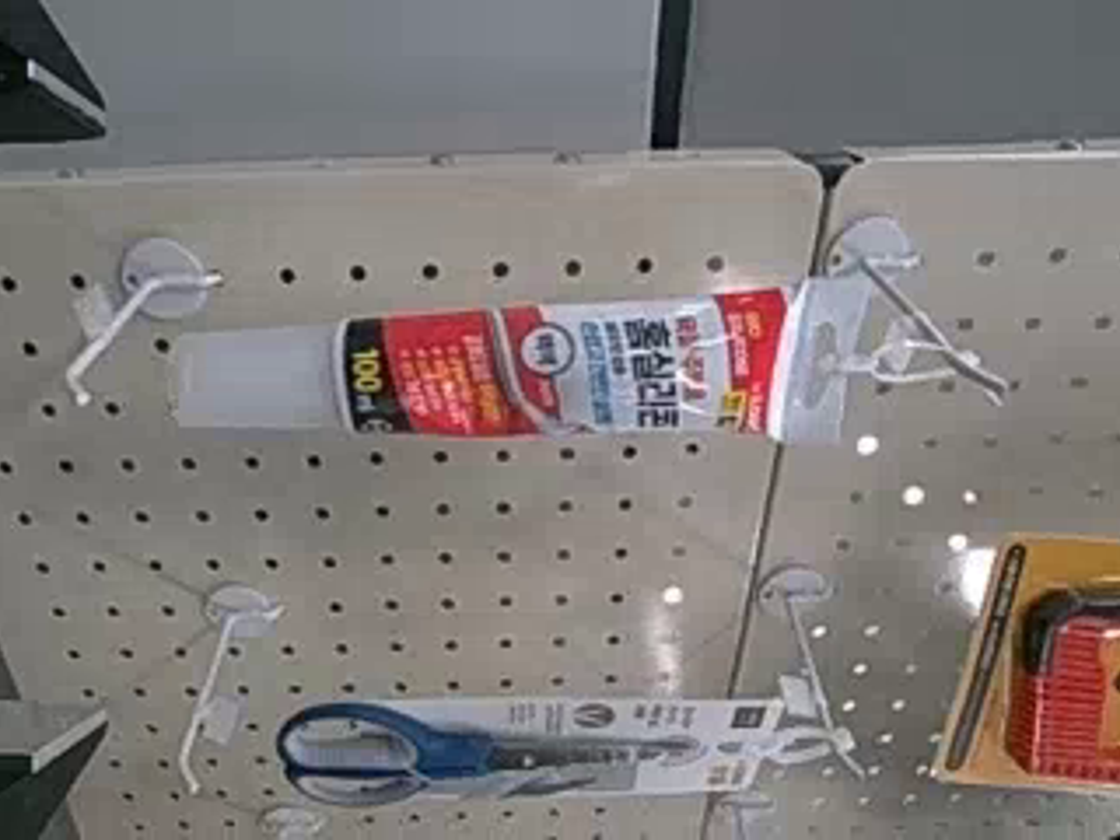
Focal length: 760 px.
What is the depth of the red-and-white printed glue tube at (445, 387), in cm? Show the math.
True size ≈ 19.4 cm
Edges: (175, 408), (811, 359)
Size in pixels = √((811 − 175)² + (408 − 359)²) = 638 px
Distance = focal length × true size / size in pixels = 760 × 19.4 / 638 = 23.1 cm
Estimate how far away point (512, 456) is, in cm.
35.0
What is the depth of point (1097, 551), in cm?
30.0
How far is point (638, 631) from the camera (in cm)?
40.1
